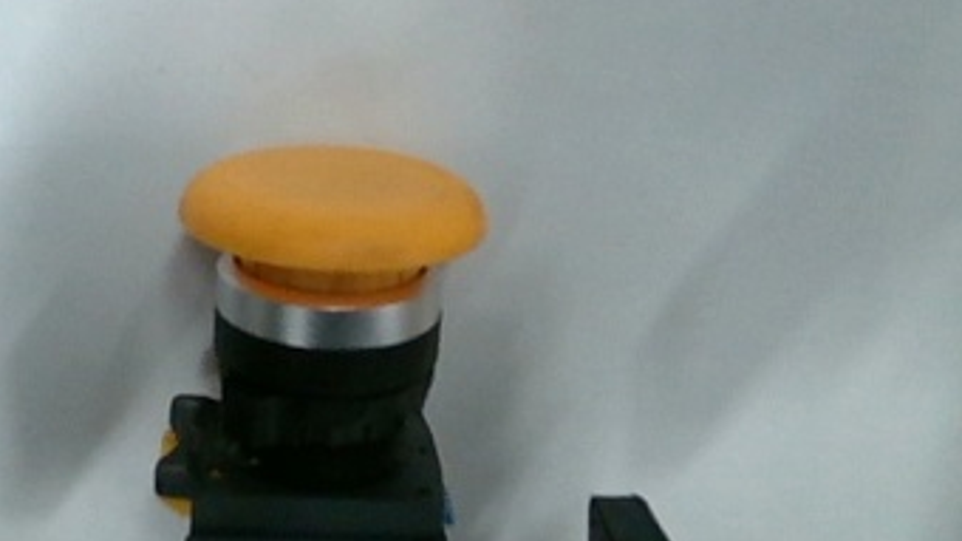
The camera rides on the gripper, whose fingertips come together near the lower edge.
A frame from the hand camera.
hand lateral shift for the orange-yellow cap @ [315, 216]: right by 0.008 m
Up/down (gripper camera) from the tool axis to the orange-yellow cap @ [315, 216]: up
